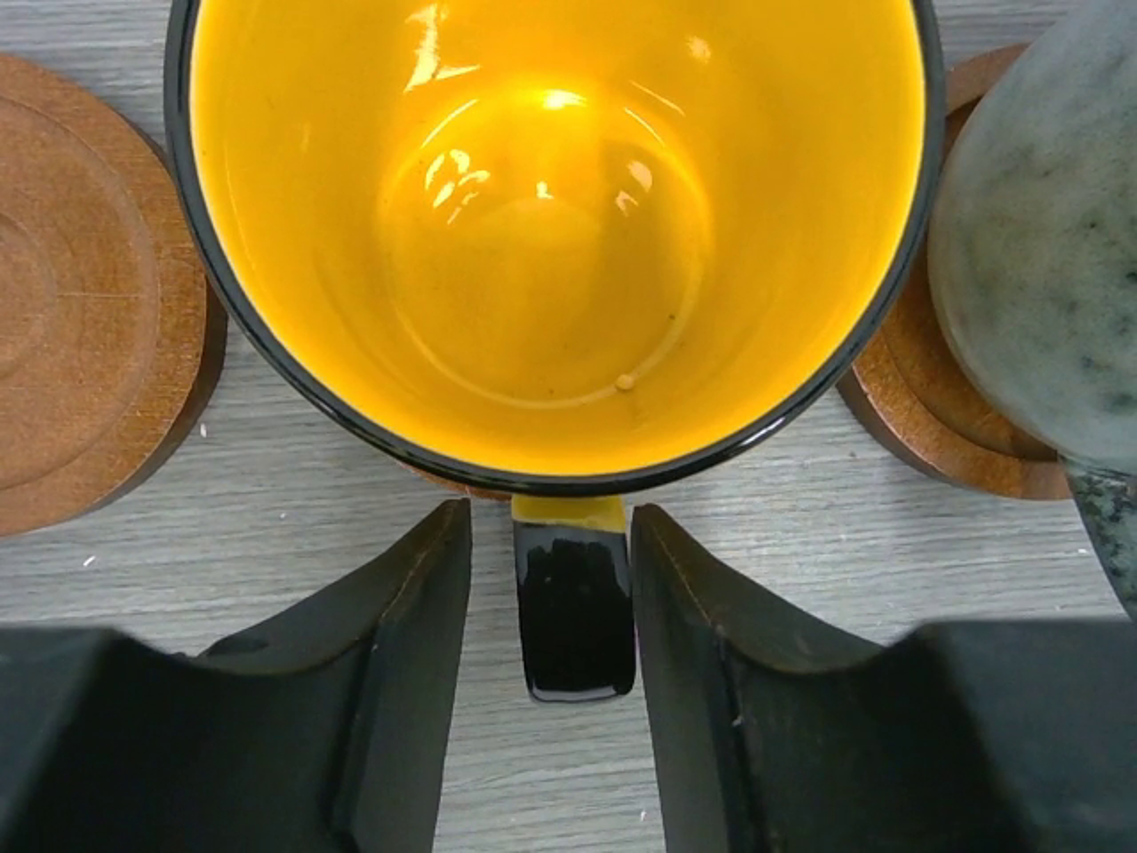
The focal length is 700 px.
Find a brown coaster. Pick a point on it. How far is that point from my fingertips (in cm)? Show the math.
Where the fingertips would meet: pixel (548, 518), depth ≈ 14.9 cm
Brown coaster: pixel (112, 320), depth ≈ 15.7 cm
Forward = object depth - fingertip depth = 15.7 - 14.9 = 0.8 cm
Right of the fingertips ≈ -9.9 cm
Down from the fingertips ≈ -4.4 cm
Total distance = √(forward² + right² + down²) = √(0.8² + (-9.9)² + (-4.4)²) = 10.9 cm
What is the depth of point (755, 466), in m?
0.177
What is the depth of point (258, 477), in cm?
17.0
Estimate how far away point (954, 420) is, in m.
0.168
